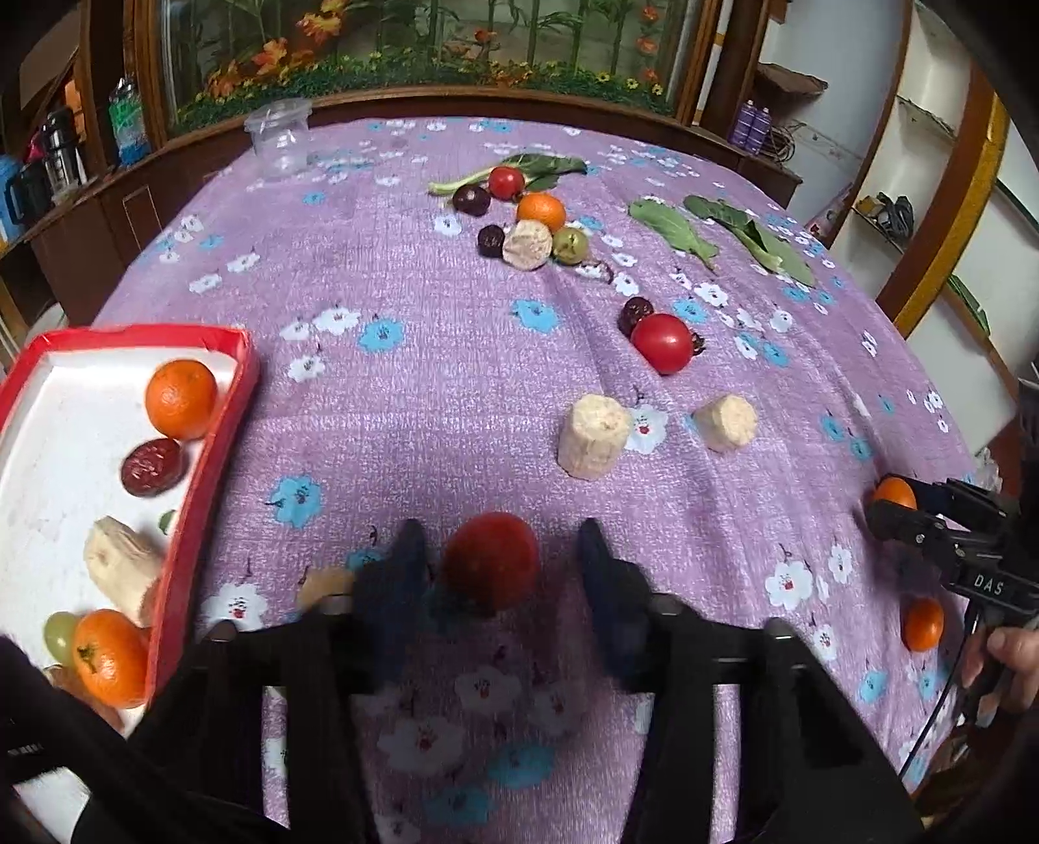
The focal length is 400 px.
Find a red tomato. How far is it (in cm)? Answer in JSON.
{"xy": [490, 569], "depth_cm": 11.2}
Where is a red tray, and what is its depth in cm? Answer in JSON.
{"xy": [214, 422], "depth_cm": 12.2}
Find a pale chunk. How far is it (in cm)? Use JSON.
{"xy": [325, 582], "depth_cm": 10.7}
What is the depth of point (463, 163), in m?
0.365
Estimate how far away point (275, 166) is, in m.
0.317
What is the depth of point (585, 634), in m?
0.123
